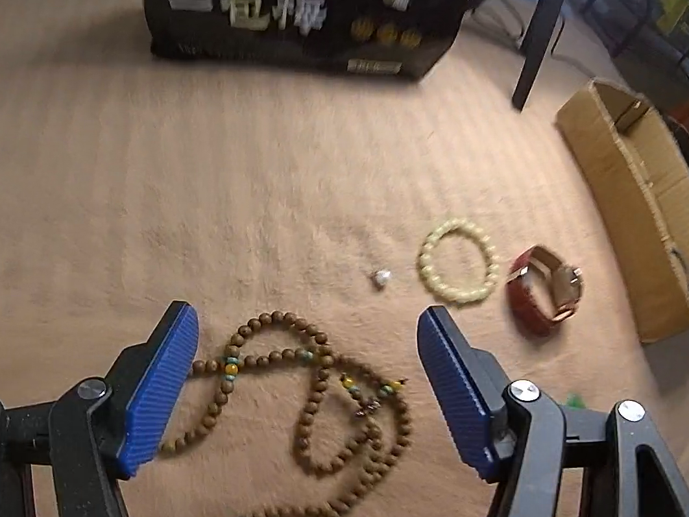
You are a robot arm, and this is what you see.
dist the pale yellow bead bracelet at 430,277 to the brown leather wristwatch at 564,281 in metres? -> 0.112
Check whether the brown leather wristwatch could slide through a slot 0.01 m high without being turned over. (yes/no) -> no
